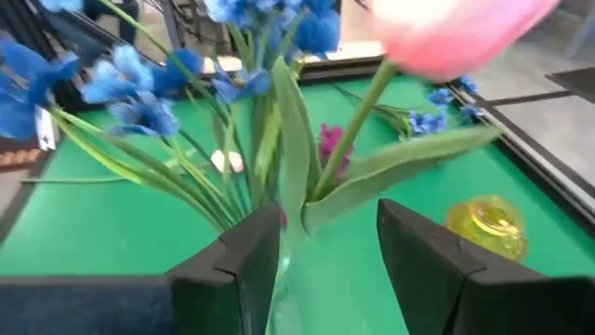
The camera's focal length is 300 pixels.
**Question:** If the camera fired its flash, would the leaf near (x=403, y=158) catch less of that light than the yellow vase?
(a) yes
(b) no
**Answer:** b

**Question:** Should a planner that only sees the right half of the picture be able to grasp the leaf?
(a) no
(b) yes
**Answer:** b

**Question:** If the true camera distance of the yellow vase were mistakenly recorded as the distance of the leaf, would the recorded value for the leaf be too high or too low?
(a) too high
(b) too low
**Answer:** a

**Question:** Suppose the right side of the image were blacked out. Would the leaf be hidden?
(a) yes
(b) no
**Answer:** a

